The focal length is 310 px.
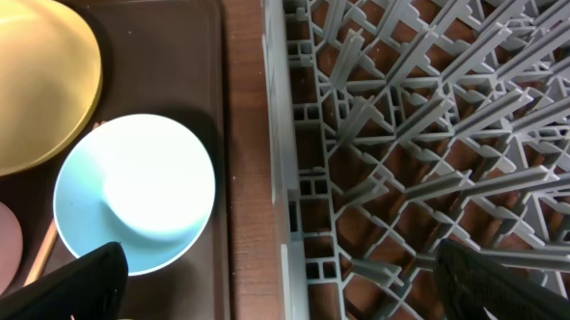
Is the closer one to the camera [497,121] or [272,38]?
[272,38]

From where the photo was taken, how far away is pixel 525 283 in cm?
6.8

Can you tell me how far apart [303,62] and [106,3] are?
22.0 cm

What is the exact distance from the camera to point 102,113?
29.1 centimetres

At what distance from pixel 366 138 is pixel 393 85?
59mm

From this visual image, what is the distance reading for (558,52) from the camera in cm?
30.8

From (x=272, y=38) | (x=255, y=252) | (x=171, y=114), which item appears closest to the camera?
(x=272, y=38)

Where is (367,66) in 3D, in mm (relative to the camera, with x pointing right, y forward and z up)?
(78, 294, 88)

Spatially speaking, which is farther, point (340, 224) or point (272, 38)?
point (340, 224)

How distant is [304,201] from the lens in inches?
10.52

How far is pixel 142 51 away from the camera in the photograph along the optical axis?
0.308 metres

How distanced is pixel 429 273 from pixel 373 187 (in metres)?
0.125

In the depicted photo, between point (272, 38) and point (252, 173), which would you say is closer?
point (272, 38)

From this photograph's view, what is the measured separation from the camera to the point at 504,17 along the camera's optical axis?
0.290 m

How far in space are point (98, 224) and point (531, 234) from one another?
1.162 feet

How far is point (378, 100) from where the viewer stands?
0.291 metres

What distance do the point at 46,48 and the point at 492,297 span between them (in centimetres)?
39.3

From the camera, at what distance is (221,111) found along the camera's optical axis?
29.4 cm

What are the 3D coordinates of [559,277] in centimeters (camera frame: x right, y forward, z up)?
(21.7, 25.5, -9.2)

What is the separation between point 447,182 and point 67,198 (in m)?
0.270

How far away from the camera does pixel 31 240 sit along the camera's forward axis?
0.261 meters

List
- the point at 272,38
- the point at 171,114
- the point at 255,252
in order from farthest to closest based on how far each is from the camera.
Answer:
the point at 171,114, the point at 255,252, the point at 272,38

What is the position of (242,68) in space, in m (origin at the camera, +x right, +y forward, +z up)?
(-0.042, 0.308, 0.091)
